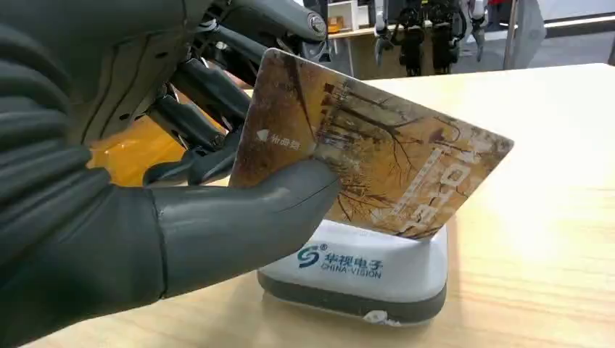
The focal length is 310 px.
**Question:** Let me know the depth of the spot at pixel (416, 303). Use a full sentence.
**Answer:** From where the picture was taken, the spot at pixel (416, 303) is about 12.2 cm away.

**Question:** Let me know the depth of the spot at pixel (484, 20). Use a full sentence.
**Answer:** From where the picture was taken, the spot at pixel (484, 20) is about 155.2 cm away.

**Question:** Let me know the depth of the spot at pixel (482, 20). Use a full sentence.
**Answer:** From where the picture was taken, the spot at pixel (482, 20) is about 154.9 cm away.

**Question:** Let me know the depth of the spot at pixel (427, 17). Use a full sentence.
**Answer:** From where the picture was taken, the spot at pixel (427, 17) is about 170.5 cm away.

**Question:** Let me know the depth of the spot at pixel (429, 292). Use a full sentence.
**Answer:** From where the picture was taken, the spot at pixel (429, 292) is about 12.3 cm away.

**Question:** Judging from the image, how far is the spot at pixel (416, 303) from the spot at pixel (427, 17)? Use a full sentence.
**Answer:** The straight-line distance between the spot at pixel (416, 303) and the spot at pixel (427, 17) is 192.7 cm.

